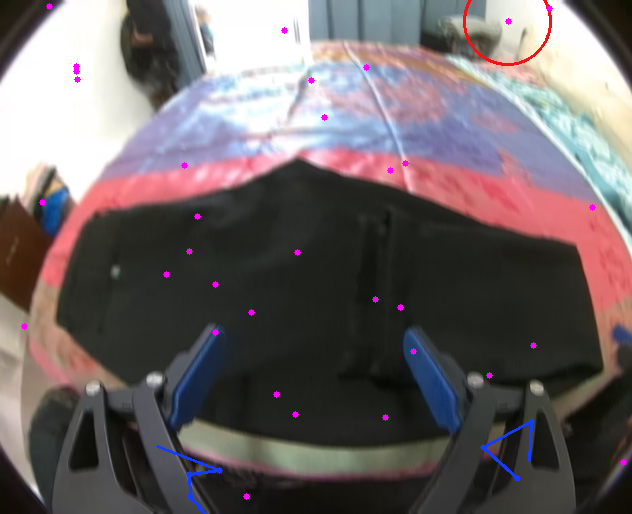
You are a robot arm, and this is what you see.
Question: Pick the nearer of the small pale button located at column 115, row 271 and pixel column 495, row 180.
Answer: The small pale button located at column 115, row 271

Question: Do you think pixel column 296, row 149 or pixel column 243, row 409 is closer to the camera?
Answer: Pixel column 243, row 409

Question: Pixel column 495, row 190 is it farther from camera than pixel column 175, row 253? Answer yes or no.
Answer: Yes

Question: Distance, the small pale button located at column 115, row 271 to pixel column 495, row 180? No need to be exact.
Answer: Approx. 56 cm

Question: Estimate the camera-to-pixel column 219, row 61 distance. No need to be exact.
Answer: Approx. 224 cm

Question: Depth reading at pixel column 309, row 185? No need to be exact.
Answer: Approx. 26 cm

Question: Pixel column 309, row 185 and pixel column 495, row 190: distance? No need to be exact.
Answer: Approx. 28 cm

